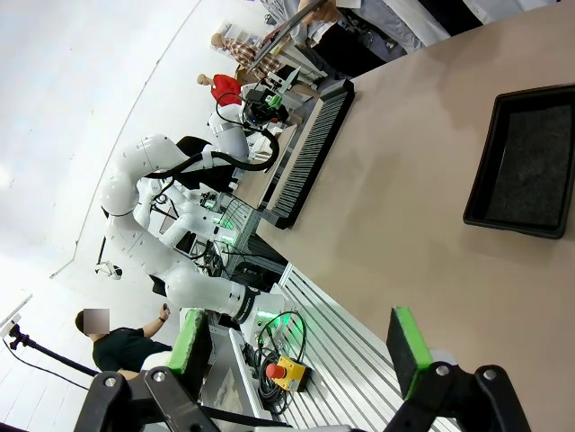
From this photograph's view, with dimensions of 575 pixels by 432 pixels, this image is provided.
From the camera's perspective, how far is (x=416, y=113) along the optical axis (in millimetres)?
582

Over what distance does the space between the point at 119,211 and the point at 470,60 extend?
0.86 meters

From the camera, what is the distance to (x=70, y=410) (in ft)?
6.71

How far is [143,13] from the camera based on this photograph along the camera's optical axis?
3797 mm

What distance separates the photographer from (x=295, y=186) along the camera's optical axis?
3.157 ft

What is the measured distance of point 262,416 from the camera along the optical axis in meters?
0.82

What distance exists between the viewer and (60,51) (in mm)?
3579

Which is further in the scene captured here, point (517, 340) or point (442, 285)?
point (442, 285)

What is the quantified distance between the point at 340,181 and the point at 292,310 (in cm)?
46.7

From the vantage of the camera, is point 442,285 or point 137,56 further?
point 137,56

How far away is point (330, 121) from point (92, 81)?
4687 millimetres

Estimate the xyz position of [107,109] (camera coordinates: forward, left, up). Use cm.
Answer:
(418.3, 275.2, 172.0)

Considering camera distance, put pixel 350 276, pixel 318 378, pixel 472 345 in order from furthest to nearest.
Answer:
pixel 318 378
pixel 350 276
pixel 472 345

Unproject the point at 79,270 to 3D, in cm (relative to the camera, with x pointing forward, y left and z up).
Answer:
(450.0, 342.0, -77.9)

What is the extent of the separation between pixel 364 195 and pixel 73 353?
11.808 feet

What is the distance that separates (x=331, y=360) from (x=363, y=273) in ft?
1.06

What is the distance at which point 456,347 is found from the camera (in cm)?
31.8

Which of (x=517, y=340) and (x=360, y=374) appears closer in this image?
(x=517, y=340)

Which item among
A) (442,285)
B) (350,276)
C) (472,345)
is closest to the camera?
(472,345)

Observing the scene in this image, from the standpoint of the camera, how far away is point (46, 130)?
3.93 meters

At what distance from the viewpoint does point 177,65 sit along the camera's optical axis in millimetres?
4262

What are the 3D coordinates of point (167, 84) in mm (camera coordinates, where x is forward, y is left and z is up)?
(4326, 1813, 2075)

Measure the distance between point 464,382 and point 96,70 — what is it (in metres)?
5.37
